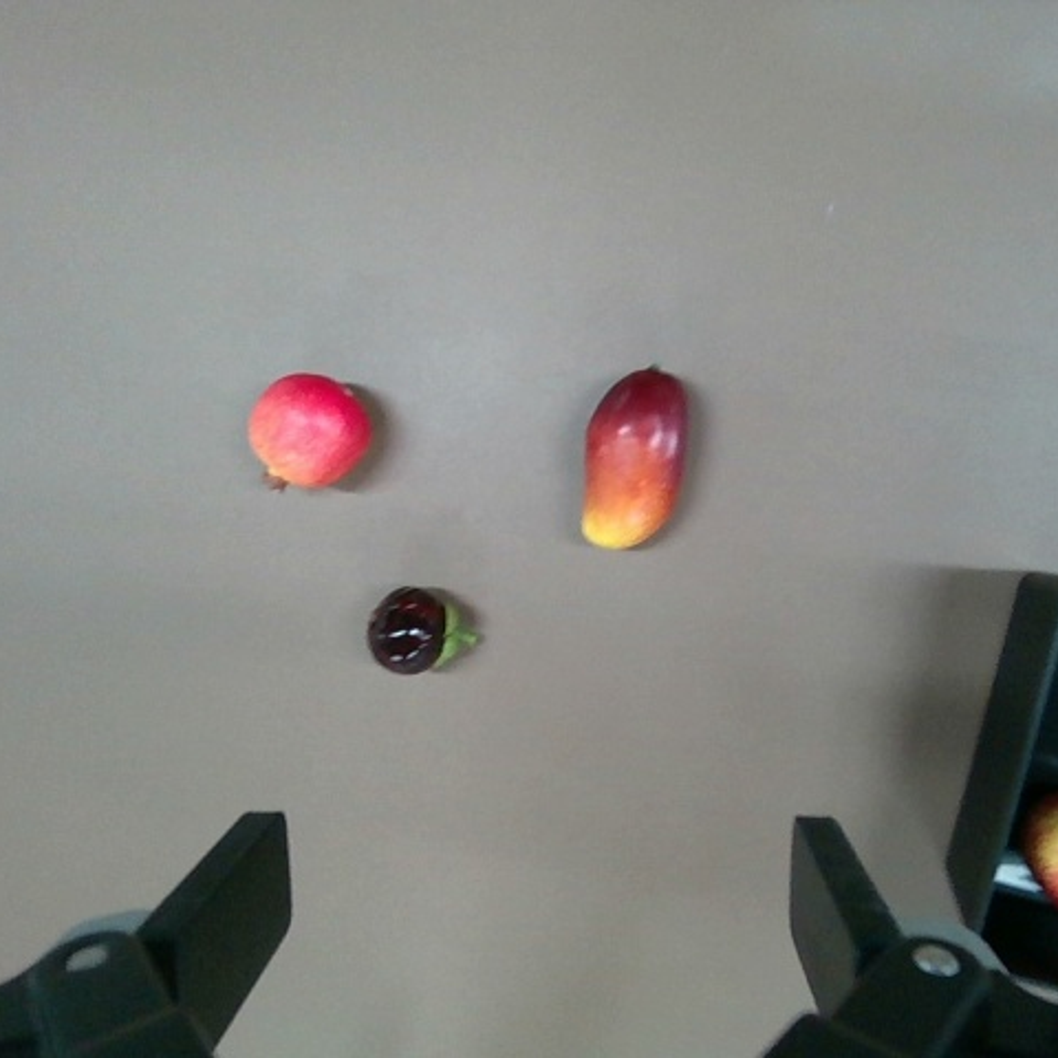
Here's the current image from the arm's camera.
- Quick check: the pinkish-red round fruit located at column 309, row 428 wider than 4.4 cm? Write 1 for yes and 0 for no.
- 1
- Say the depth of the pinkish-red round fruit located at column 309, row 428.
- about 57.4 cm
